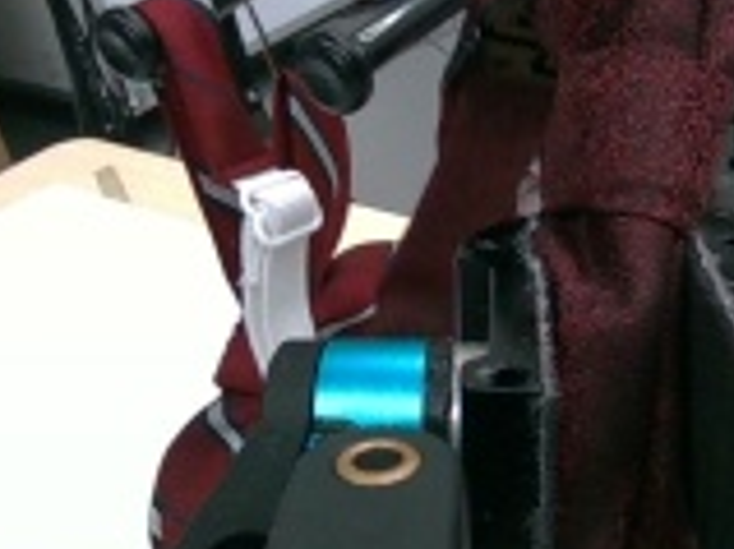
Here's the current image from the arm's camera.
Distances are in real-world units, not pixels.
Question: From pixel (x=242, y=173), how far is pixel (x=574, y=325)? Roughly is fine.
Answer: around 10 centimetres

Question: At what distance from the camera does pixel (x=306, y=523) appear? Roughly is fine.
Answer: around 6 centimetres

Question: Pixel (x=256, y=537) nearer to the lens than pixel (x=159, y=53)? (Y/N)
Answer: Y

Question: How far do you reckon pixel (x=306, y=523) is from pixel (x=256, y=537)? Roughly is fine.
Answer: around 1 centimetre

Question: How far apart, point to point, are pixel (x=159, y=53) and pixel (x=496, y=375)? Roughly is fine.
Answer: around 11 centimetres

